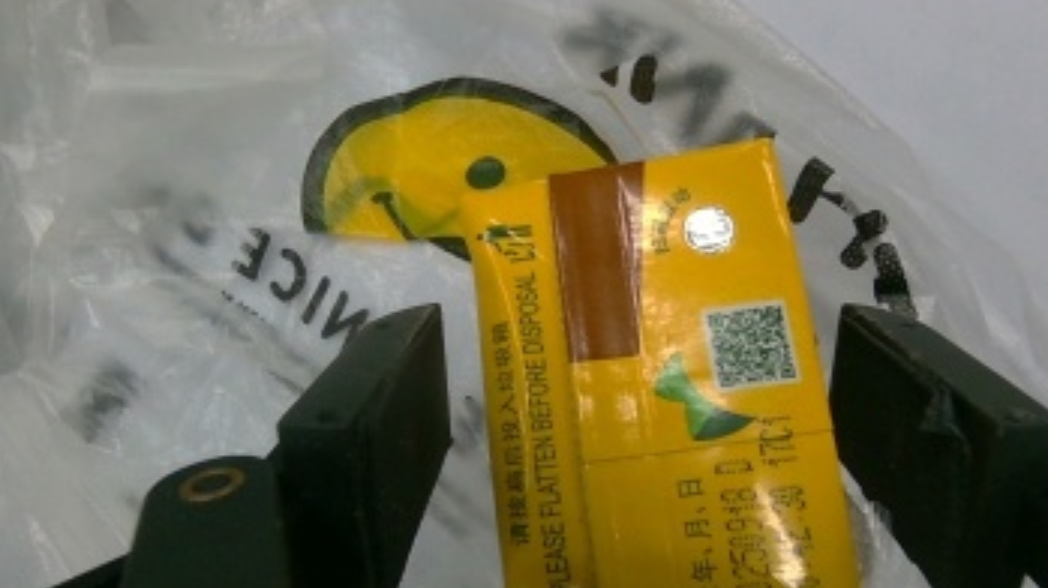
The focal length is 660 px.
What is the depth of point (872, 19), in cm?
20.4
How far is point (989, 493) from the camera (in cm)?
6.9
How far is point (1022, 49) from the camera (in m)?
0.198
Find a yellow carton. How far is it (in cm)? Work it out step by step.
Location: (680, 562)
Endpoints: (492, 470), (827, 412)
Size in the image = √((827 - 492)² + (470 - 412)²) = 340 px
True size ≈ 3.8 cm
Depth = focal length · true size / size in the image = 660 · 3.8 / 340 = 7.4 cm
